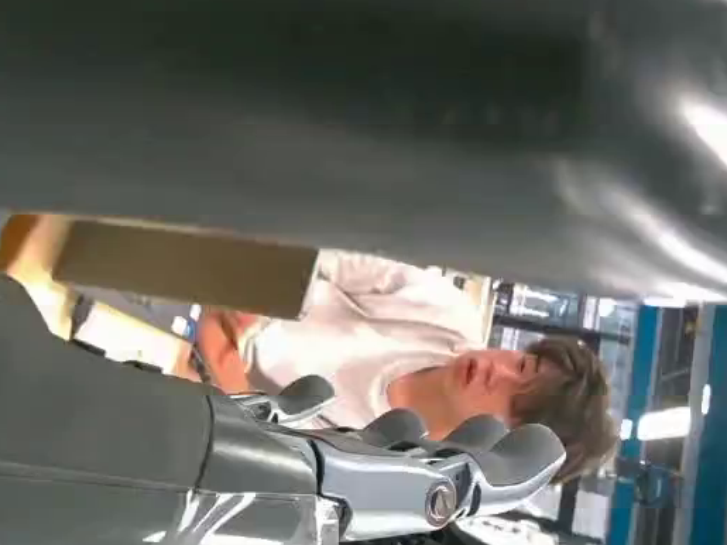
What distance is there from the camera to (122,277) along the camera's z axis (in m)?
0.446

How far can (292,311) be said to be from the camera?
38.0 cm

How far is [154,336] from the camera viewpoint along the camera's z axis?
27.32 inches

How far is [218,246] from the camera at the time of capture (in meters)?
0.421

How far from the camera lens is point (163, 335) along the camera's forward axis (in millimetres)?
709
